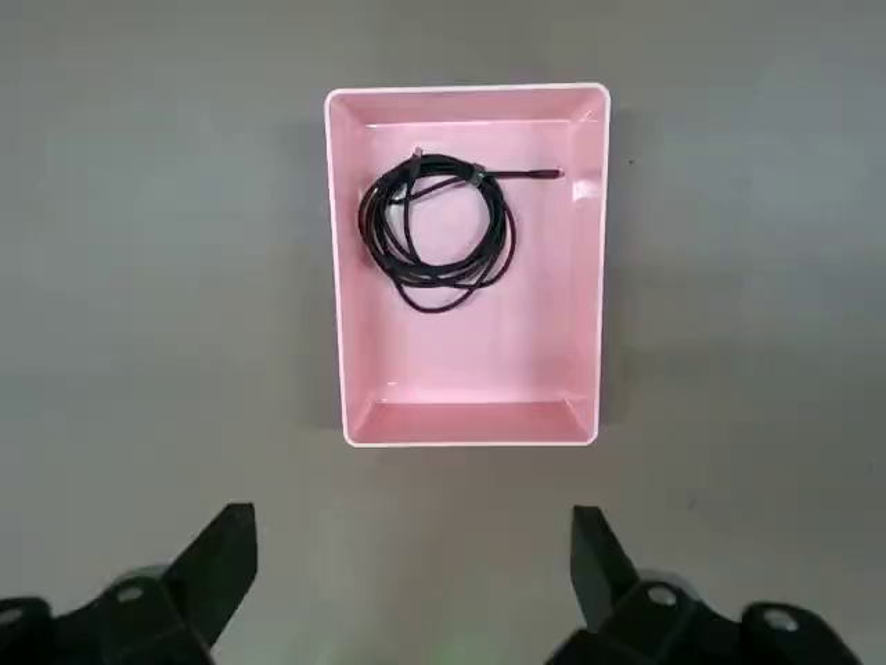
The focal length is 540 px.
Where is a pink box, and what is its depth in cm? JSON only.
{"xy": [500, 370], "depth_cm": 59.9}
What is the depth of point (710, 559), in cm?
64.3
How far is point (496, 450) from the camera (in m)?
0.620
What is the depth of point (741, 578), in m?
0.648
